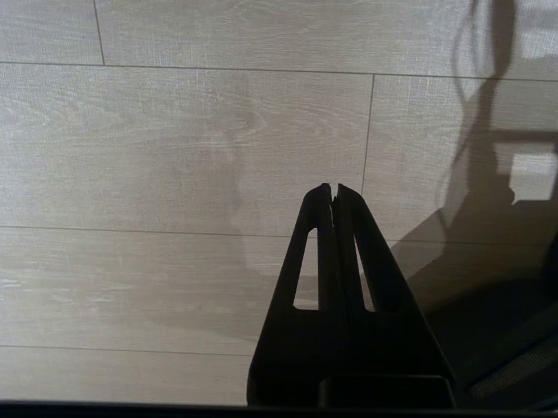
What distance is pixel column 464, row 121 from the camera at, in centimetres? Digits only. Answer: 40
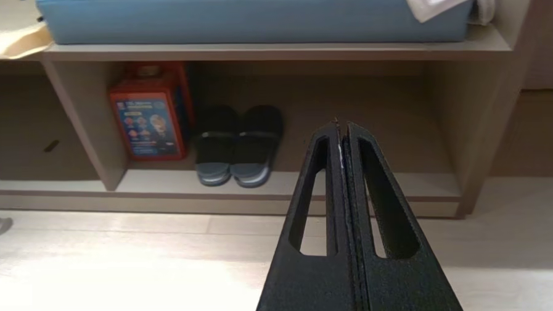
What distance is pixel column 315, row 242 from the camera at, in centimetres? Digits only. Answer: 84
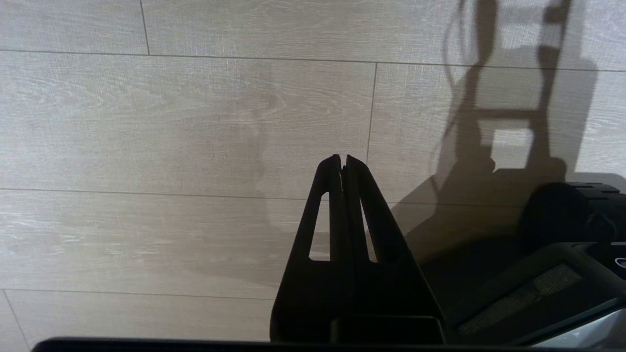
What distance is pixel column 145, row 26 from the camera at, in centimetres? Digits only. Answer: 38
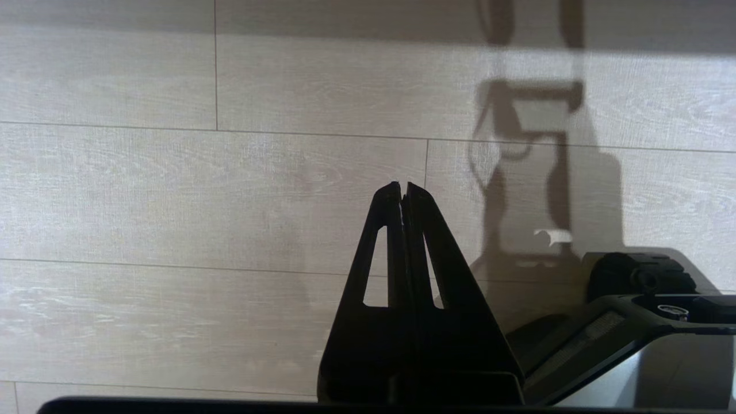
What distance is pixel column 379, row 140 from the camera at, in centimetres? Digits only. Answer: 50
